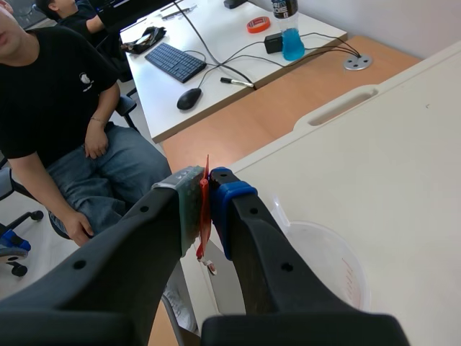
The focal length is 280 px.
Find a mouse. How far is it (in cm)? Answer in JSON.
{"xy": [189, 99], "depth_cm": 88.1}
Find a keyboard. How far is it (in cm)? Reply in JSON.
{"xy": [176, 62], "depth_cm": 109.9}
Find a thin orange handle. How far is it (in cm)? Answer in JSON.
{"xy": [205, 216], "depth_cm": 12.5}
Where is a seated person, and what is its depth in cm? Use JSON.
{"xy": [62, 107], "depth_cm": 100.8}
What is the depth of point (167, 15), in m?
1.52
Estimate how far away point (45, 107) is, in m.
0.96
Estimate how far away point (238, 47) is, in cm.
103.7
